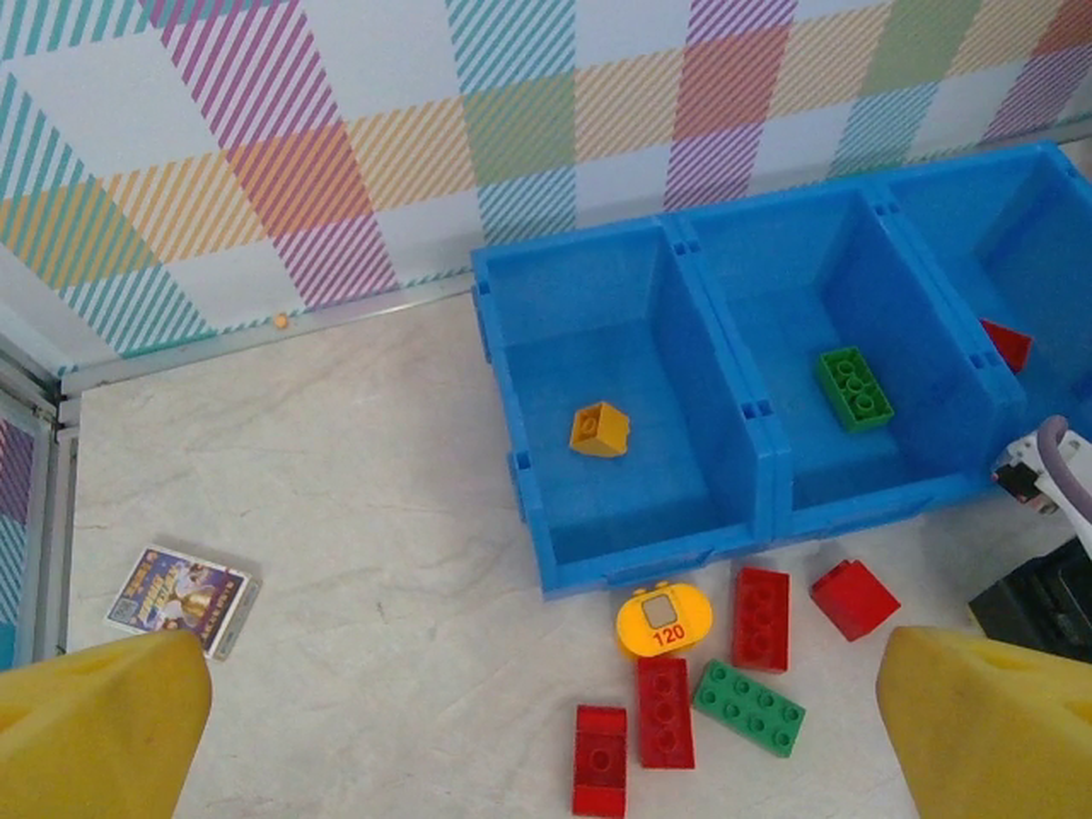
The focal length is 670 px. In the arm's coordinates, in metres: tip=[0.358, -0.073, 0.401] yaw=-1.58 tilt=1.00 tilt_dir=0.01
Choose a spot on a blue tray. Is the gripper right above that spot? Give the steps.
Blue tray: at (666, 553)
Going straight down, the gripper lands at: (561, 782)
Offset right in the picture: about 0.071 m
Offset up in the picture: about 0.128 m
Picture right, in the arm's axes = (cos(yaw), sin(yaw)) = (cos(-1.58), sin(-1.58)) = (-0.009, -1.000)
Picture up, in the arm's axes = (-sin(yaw), cos(yaw)) = (1.000, -0.009)
Move = offset right * picture right + offset up * picture up = 0.071 * (-0.009, -1.000) + 0.128 * (1.000, -0.009) = (0.127, -0.072) m
Target = tip + move = (0.358, -0.073) + (0.127, -0.072) = (0.485, -0.145) m
Length of the move = sqrt(0.127^2 + (-0.072)^2) = 0.146 m
Lined up (within 0.02 m)? 0.146 >= 0.02, so no
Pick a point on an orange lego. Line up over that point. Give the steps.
Orange lego: at (598, 430)
Going straight down, the gripper lands at: (561, 782)
Offset right in the picture: about 0.034 m
Offset up in the picture: about 0.231 m
Picture right, in the arm's axes = (cos(yaw), sin(yaw)) = (cos(-1.58), sin(-1.58)) = (-0.009, -1.000)
Picture up, in the arm's axes = (-sin(yaw), cos(yaw)) = (1.000, -0.009)
Move = offset right * picture right + offset up * picture up = 0.034 * (-0.009, -1.000) + 0.231 * (1.000, -0.009) = (0.231, -0.036) m
Target = tip + move = (0.358, -0.073) + (0.231, -0.036) = (0.589, -0.109) m
Length of the move = sqrt(0.231^2 + (-0.036)^2) = 0.234 m
Lined up to begin with (within 0.02 m)? 0.234 >= 0.02, so no
